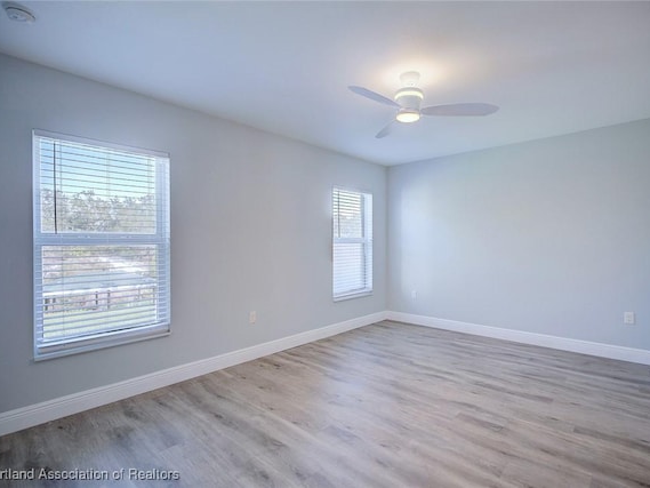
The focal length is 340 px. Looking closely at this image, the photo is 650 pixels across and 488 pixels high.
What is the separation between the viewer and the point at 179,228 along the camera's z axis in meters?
3.13

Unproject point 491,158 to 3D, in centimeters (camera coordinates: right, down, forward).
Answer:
(220, -112, 440)

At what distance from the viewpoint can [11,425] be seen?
2314 mm

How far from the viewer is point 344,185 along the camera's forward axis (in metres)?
4.81

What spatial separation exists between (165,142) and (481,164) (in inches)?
149

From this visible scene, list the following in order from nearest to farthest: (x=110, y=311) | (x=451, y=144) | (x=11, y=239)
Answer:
(x=11, y=239) → (x=110, y=311) → (x=451, y=144)

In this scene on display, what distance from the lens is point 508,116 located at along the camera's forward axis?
326 cm

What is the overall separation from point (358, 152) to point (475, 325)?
2.85 metres

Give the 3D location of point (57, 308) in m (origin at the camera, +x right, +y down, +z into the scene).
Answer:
(-1.92, 0.46, 2.54)

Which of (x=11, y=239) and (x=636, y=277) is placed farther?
(x=636, y=277)

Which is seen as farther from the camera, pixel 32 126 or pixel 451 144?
pixel 451 144

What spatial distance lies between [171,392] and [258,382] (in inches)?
28.1

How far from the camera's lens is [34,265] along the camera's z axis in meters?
2.44

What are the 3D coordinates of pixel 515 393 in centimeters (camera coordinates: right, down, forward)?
(158, 123, 276)

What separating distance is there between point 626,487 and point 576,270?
2671mm

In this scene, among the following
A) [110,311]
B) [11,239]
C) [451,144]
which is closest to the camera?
[11,239]

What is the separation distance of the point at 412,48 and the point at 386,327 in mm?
3797

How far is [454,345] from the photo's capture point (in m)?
4.07

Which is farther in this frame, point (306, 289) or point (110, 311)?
point (306, 289)

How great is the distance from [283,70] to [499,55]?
147cm

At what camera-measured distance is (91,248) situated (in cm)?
269

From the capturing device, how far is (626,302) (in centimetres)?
349

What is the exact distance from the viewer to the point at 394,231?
215 inches
